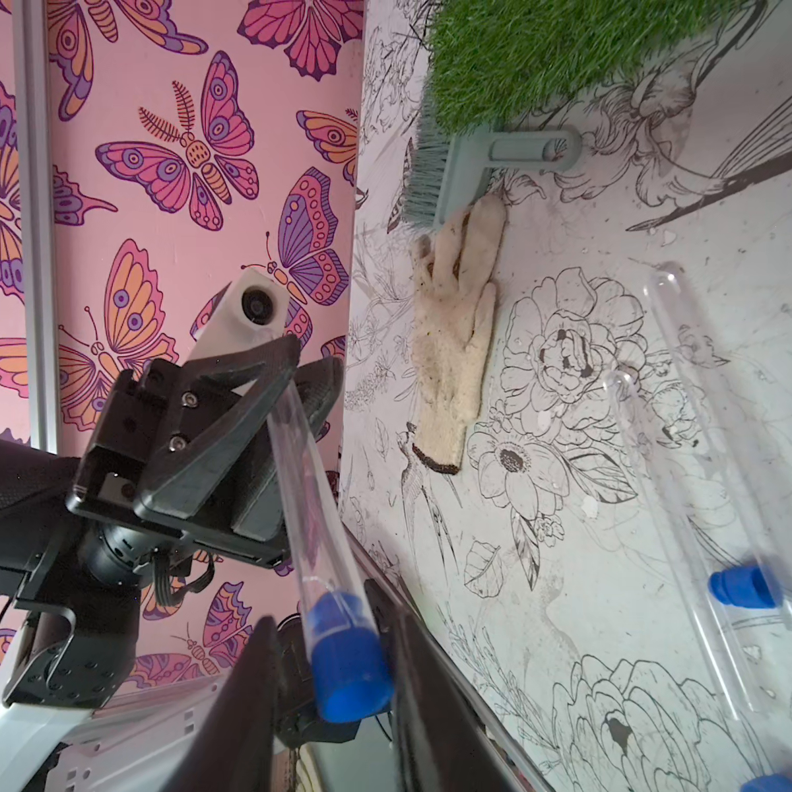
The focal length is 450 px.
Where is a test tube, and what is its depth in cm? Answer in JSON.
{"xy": [341, 636], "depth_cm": 9.3}
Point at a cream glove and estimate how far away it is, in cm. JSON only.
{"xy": [456, 292], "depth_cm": 36.8}
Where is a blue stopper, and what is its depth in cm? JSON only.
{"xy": [737, 587], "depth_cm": 18.6}
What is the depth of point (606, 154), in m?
0.255
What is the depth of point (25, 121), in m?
0.513
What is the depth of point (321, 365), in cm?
17.0
